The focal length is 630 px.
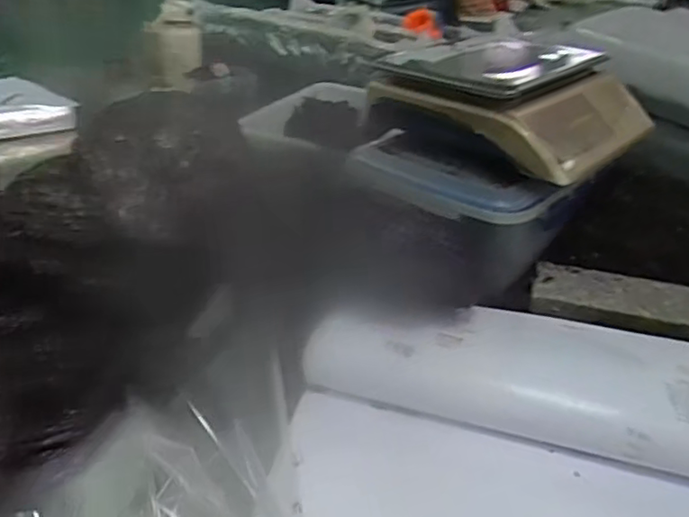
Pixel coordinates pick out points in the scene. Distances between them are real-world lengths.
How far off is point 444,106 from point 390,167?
4.68 inches

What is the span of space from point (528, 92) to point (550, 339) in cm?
33.1

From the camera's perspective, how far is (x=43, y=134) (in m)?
1.395

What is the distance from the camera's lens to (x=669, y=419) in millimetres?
599

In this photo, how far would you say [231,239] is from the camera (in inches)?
30.08

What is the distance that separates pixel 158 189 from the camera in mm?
774

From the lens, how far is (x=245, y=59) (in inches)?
66.86

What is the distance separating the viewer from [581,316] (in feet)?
2.691

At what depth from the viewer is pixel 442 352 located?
680 millimetres

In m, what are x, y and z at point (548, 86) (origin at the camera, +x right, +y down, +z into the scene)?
(0.282, -0.238, 0.865)

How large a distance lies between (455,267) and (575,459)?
0.246 metres

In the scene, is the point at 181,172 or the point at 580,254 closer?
the point at 181,172

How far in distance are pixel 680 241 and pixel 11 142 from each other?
4.224 ft

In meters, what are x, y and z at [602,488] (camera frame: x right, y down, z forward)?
(0.243, 0.216, 0.583)

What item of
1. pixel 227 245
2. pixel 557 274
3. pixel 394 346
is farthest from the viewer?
pixel 557 274

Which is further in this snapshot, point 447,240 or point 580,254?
point 580,254

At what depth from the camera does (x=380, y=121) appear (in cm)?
97.1

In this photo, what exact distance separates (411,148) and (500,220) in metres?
0.213

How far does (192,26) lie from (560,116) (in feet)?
3.791

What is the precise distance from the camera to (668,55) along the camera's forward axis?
4.193ft

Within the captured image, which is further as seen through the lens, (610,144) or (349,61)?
(349,61)

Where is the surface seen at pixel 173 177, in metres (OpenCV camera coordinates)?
(-0.209, -0.099, 0.785)

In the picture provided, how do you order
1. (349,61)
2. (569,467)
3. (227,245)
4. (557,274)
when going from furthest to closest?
(349,61), (557,274), (227,245), (569,467)
